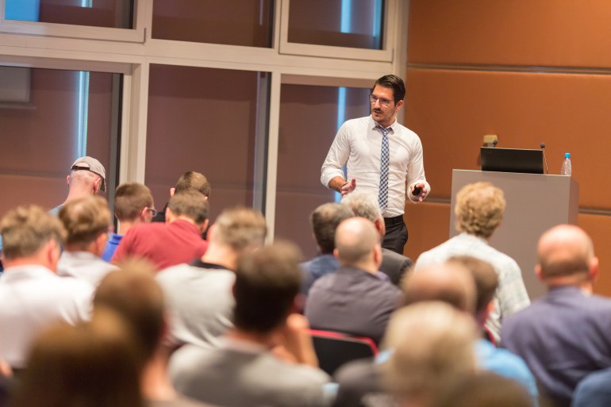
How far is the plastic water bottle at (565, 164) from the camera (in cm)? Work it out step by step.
Opposite edges: (567, 152), (566, 175)
Physical size ≈ 17.0 cm
Size in the image = √((567 - 566)² + (175 - 152)²) = 23 px
Focal length ≈ 1600 px
Distance = focal length · physical size / size in the image = 1600 · 17.0 / 23 = 1182.6 cm
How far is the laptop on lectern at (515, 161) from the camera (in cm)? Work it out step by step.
Opposite edges: (480, 158), (543, 161)
Physical size ≈ 38.6 cm
Size in the image = √((543 - 480)² + (161 - 158)²) = 63 px
Distance = focal length · physical size / size in the image = 1600 · 38.6 / 63 = 980.3 cm
